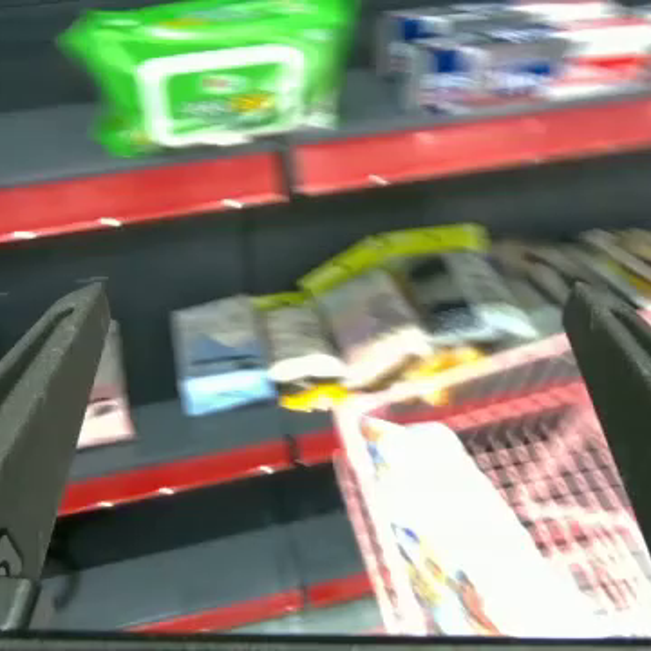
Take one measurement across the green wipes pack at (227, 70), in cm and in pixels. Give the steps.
Real span ≈ 19.3 cm
Edges: (97, 85), (344, 57)
Span in pixels = sqrt((344 - 97)^2 + (85 - 57)^2) = 249 px
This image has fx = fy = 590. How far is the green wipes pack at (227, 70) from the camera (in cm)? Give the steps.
Depth = focal length * real span / span in pixels = 590 * 19.3 / 249 = 45.7 cm
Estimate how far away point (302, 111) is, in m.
0.489
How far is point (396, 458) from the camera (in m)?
0.519
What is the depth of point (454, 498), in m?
0.495
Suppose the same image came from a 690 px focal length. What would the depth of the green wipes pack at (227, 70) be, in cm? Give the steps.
Depth = focal length * real span / span in pixels = 690 * 19.3 / 249 = 53.5 cm
